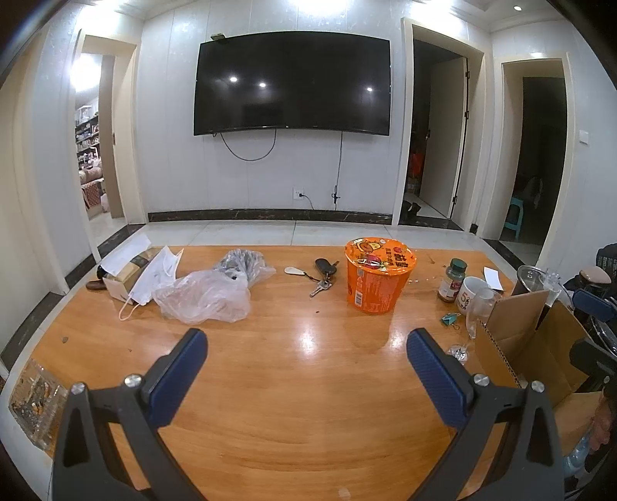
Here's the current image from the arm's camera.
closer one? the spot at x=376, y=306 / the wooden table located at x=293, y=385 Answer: wooden table located at x=293, y=385
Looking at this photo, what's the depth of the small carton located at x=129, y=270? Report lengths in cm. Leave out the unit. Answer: 42.3
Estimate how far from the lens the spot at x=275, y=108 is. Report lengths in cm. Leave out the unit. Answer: 152.9
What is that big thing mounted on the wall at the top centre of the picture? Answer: It is a large flat-screen television.
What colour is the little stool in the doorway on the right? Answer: Blue or teal
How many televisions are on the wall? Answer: There is one television on the wall.
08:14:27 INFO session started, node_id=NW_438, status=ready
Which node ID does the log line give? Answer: NW_438
